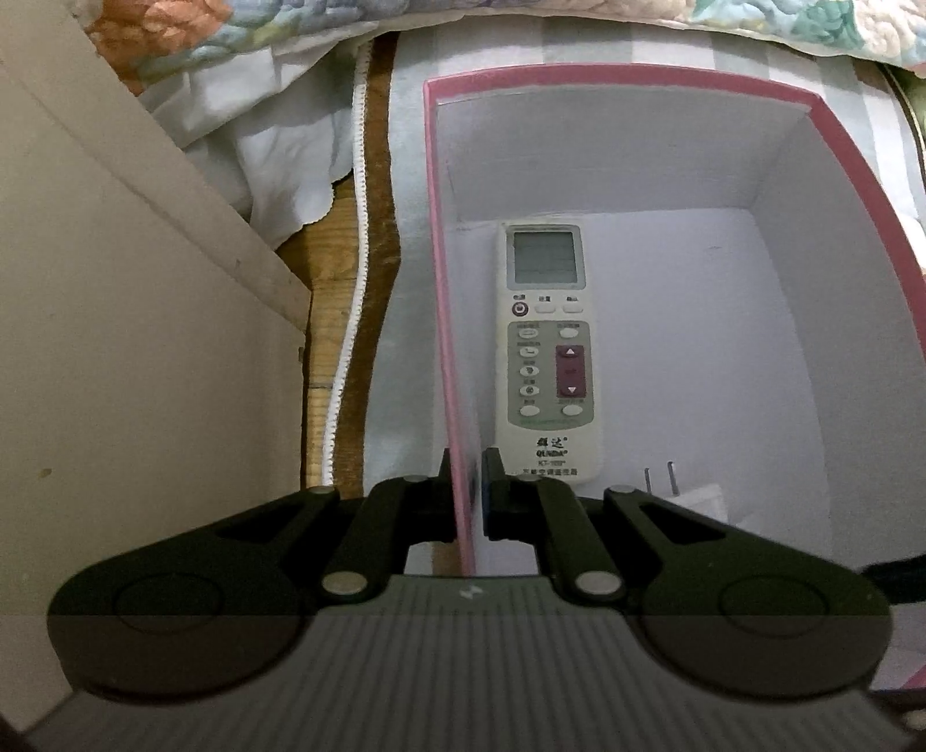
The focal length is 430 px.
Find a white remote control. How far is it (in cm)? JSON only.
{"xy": [548, 427], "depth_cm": 19.2}
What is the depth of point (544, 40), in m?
0.21
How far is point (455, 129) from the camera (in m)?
0.18
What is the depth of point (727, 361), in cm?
20.6
